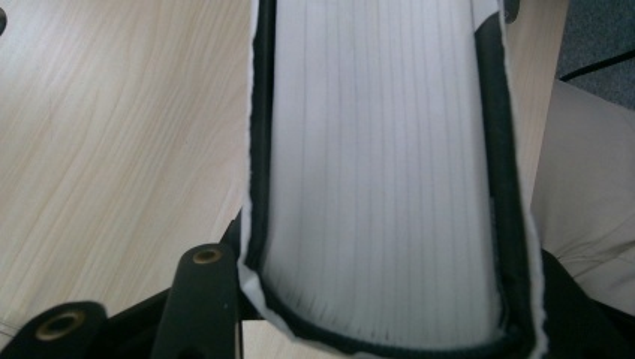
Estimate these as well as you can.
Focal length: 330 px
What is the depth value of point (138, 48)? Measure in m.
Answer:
0.293
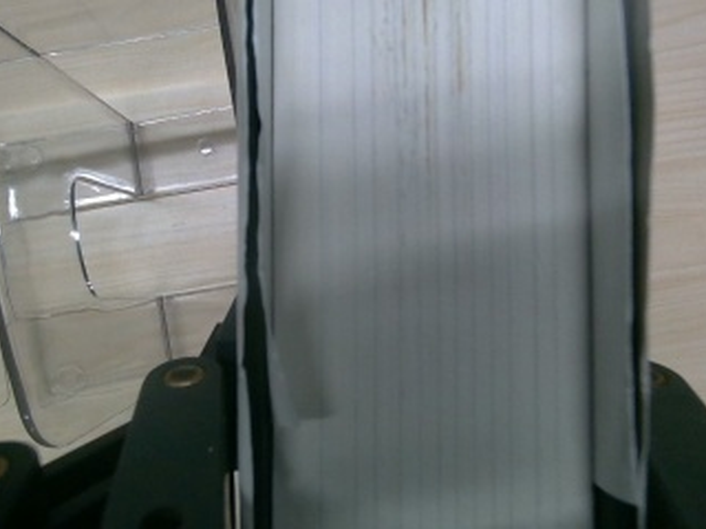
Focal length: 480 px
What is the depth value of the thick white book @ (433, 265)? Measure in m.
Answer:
0.063
